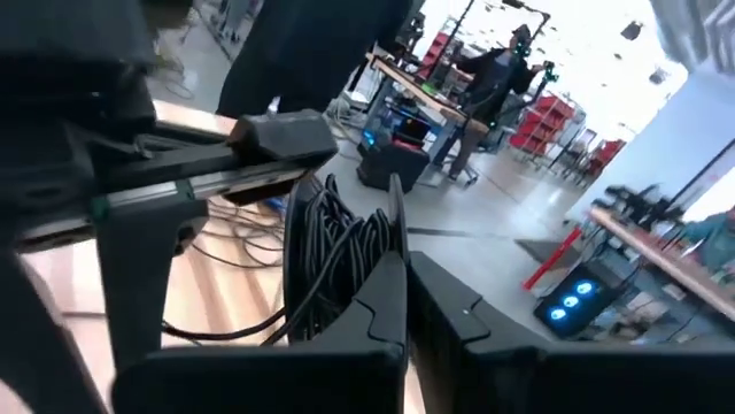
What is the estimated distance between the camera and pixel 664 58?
446.4 cm

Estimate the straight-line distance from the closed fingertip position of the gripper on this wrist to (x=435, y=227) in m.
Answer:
2.87

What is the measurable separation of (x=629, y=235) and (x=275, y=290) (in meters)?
2.62

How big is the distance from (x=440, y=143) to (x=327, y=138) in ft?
10.90

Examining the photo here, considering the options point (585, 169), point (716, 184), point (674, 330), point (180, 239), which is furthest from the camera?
point (585, 169)

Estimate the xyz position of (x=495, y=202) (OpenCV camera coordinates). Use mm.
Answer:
(1512, -20, 4332)

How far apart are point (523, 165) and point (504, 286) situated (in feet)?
11.60

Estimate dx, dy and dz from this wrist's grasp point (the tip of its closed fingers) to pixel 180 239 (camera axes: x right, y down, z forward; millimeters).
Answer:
(-73, -7, 16)

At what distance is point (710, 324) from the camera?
240.0 centimetres

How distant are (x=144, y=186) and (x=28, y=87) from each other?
0.117 feet

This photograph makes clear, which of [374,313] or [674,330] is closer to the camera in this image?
[374,313]

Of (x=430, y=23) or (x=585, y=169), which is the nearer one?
(x=430, y=23)

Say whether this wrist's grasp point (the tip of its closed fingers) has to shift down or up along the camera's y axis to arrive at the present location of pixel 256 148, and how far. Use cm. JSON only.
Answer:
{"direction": "up", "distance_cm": 3.7}

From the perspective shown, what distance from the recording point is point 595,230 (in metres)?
2.83

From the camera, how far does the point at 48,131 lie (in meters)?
0.09

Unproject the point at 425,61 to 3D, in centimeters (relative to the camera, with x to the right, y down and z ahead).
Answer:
(59.7, -144.2, 372.8)

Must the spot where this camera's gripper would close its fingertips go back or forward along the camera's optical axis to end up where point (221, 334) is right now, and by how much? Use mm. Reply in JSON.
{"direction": "forward", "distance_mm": 209}

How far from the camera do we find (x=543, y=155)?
18.021ft

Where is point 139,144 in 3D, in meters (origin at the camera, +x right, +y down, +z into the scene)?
(-0.069, -0.018, 0.112)

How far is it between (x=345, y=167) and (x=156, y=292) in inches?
115.29

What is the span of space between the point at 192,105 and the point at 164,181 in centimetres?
278.1

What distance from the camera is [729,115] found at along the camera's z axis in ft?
12.73

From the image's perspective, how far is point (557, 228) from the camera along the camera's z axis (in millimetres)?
4731

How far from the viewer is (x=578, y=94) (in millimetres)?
4956

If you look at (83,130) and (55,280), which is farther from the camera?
(55,280)

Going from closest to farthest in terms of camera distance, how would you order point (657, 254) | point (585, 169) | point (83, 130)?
point (83, 130) → point (657, 254) → point (585, 169)

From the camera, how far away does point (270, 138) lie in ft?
0.41
